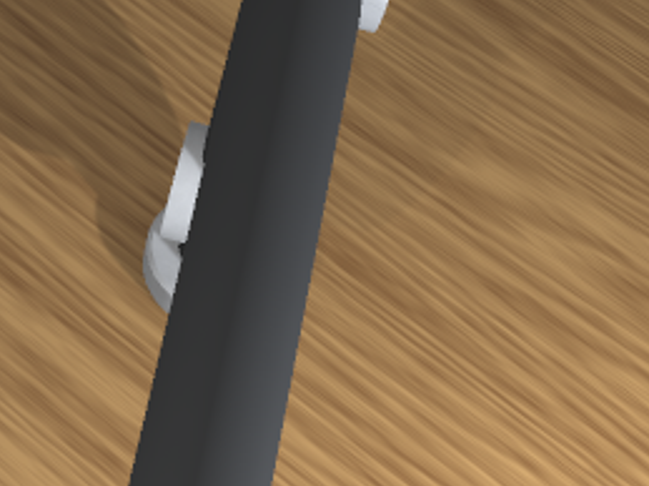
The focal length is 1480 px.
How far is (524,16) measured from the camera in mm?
1571

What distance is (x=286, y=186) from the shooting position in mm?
858

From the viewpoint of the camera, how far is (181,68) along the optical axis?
1428 millimetres

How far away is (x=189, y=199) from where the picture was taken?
116.3cm
